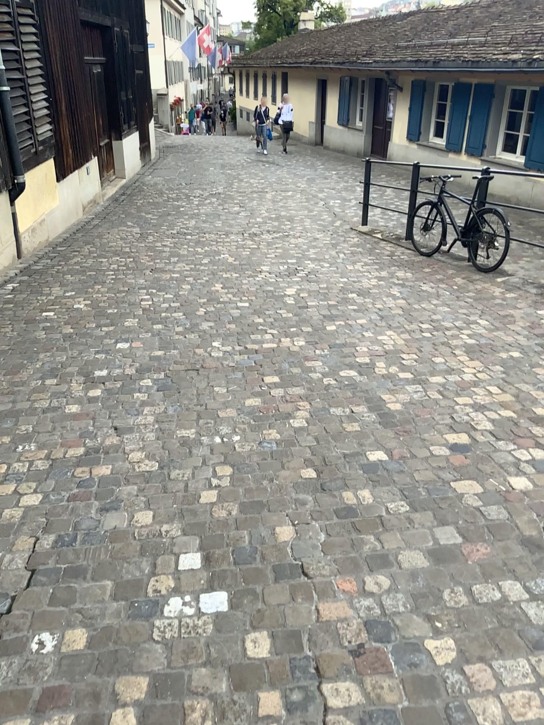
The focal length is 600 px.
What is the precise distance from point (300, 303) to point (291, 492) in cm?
263

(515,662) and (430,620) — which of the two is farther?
(430,620)

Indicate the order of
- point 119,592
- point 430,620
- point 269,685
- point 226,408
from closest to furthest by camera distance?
1. point 269,685
2. point 430,620
3. point 119,592
4. point 226,408

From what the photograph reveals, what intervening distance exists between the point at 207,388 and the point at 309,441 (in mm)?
870

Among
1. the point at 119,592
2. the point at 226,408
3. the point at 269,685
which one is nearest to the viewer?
the point at 269,685

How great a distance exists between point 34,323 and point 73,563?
9.95 feet

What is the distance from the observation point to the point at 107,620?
1.86 meters

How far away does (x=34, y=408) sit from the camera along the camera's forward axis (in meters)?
3.33

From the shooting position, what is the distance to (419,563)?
2.06m

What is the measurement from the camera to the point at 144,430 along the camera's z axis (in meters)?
3.07

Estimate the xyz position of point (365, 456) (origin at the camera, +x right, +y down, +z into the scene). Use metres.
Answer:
(0.44, 0.47, 2.79)

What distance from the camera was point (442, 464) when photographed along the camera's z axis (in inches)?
106

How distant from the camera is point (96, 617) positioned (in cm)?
187

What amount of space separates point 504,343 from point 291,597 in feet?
9.25

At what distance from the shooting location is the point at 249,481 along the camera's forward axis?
260 centimetres

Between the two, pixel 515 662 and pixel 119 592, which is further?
pixel 119 592

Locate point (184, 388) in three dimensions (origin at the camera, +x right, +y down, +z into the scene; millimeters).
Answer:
(-513, 198, 3557)

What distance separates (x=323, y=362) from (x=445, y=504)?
5.27ft

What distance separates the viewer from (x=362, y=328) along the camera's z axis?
4.42 m

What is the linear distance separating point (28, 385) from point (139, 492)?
4.80 feet

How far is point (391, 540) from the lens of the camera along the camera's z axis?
2.19m

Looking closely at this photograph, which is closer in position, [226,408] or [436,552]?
[436,552]

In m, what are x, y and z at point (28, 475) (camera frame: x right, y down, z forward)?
(-1.08, 0.54, 2.68)
